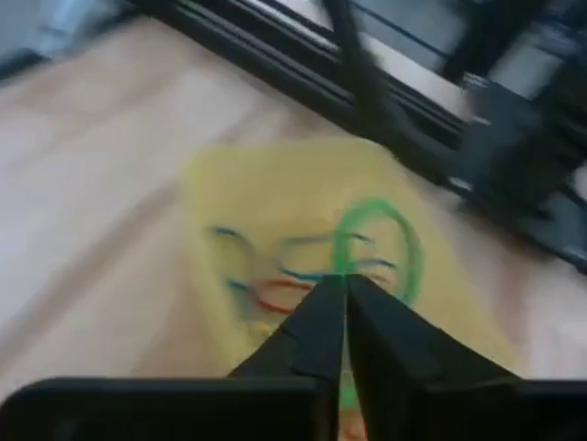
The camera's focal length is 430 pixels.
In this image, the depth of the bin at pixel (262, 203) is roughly 26.8cm.
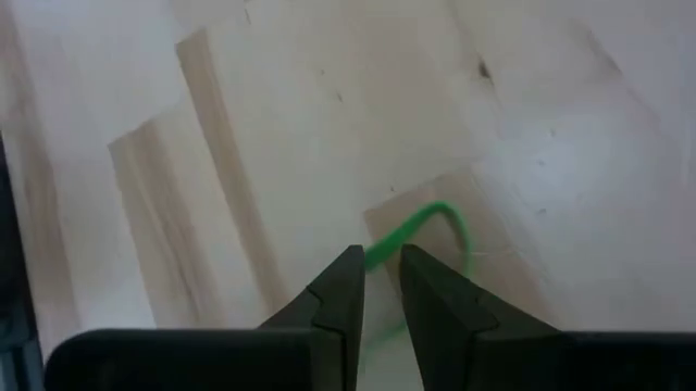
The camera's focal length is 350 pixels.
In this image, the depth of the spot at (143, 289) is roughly 13.3cm.
